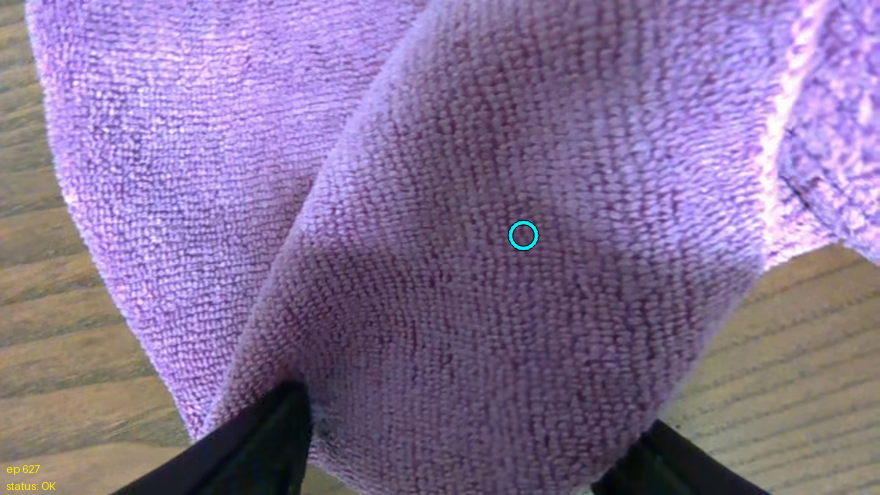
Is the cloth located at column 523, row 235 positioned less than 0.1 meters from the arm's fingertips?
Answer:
Yes.
